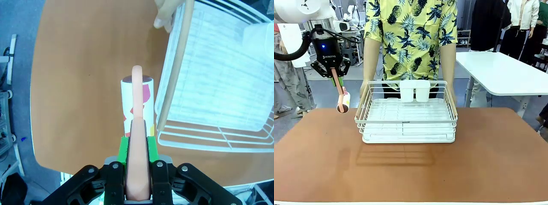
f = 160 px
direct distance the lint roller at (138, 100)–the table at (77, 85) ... 29.7 centimetres
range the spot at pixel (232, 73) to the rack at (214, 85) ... 6.5 centimetres
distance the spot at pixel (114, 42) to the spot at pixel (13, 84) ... 140.0 centimetres
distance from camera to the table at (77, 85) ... 40.0 centimetres
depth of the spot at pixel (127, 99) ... 17.8 centimetres
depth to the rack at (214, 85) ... 38.1 centimetres
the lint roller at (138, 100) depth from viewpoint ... 15.5 centimetres
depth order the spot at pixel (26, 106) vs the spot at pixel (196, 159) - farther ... the spot at pixel (26, 106)
